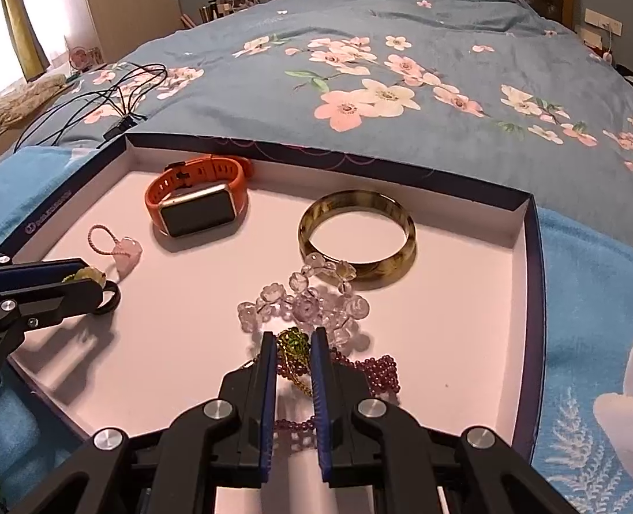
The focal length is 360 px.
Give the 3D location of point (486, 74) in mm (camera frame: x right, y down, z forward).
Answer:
(374, -392, 632)

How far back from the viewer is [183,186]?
0.765 feet

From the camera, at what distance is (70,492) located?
0.153ft

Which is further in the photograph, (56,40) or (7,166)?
(56,40)

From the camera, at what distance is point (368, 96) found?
0.436 meters

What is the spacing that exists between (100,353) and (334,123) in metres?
0.350

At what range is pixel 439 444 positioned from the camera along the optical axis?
73 mm

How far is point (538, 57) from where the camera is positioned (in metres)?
0.743

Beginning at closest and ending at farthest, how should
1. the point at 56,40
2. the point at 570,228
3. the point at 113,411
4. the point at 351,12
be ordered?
the point at 113,411 → the point at 570,228 → the point at 351,12 → the point at 56,40

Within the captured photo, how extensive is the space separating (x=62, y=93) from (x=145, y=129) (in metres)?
1.928

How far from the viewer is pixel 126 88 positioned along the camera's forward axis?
75.6 cm

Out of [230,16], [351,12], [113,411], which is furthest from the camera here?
[230,16]

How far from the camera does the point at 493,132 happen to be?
0.408m

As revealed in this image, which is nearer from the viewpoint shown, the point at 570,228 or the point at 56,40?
the point at 570,228

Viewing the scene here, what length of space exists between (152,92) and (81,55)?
1.876 meters

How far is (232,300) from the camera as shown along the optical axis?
0.552ft

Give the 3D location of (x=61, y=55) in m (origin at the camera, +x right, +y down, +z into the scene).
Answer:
(-1.813, -1.477, 1.754)

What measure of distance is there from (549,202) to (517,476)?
0.342 metres

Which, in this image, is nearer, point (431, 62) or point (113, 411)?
point (113, 411)

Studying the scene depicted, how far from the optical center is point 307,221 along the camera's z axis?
192 mm

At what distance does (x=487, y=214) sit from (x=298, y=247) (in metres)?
0.106

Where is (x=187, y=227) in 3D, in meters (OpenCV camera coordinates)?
(-0.074, -0.017, 0.196)

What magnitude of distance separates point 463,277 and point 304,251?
82mm
